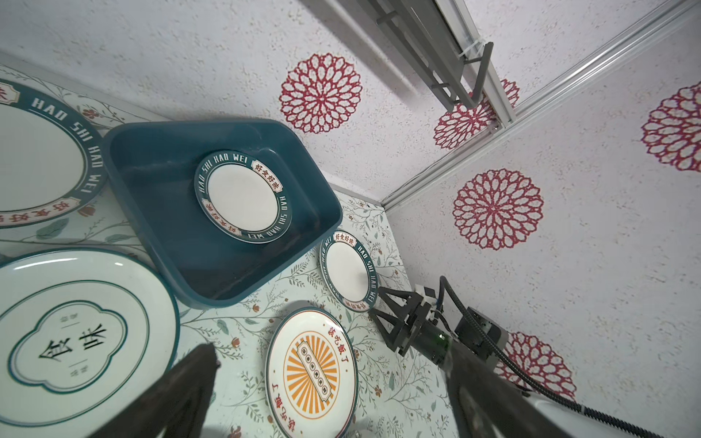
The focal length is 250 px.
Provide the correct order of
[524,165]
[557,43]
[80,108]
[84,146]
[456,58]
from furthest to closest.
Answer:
1. [524,165]
2. [557,43]
3. [456,58]
4. [80,108]
5. [84,146]

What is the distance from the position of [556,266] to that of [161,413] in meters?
0.752

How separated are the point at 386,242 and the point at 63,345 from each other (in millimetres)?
665

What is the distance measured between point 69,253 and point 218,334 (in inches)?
7.17

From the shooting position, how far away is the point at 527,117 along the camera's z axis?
2.072ft

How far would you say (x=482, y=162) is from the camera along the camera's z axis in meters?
0.708

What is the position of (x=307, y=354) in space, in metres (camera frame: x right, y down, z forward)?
(-0.036, 0.208, 0.397)

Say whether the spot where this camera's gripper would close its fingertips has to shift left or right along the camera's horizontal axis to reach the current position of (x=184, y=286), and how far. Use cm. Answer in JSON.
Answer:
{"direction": "left", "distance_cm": 15.5}

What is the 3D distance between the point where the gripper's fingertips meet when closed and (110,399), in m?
0.282

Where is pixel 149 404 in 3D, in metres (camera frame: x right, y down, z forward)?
(-0.048, 0.047, 0.065)

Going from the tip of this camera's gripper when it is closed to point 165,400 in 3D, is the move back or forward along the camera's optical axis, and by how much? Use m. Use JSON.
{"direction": "back", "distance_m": 0.027}

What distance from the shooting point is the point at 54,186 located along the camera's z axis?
28.2 cm

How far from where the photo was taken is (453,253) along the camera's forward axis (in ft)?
2.383

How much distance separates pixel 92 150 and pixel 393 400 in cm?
62.4

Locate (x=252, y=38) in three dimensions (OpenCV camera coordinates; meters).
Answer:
(-0.122, -0.265, 0.386)

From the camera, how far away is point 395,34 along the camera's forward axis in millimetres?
322

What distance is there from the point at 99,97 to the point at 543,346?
0.965 metres

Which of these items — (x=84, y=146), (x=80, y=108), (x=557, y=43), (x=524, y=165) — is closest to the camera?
(x=84, y=146)

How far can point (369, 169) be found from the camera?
0.737 m

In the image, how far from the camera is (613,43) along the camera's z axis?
0.528 metres

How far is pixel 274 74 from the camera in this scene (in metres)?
0.441

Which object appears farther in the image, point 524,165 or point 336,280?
point 524,165

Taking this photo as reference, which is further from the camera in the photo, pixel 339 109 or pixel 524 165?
pixel 524 165

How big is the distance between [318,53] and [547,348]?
75.4 cm

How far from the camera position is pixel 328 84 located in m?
0.481

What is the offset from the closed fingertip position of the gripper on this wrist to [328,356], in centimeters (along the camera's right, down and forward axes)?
(-0.1, 17.4, 32.7)

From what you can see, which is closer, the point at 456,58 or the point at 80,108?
the point at 80,108
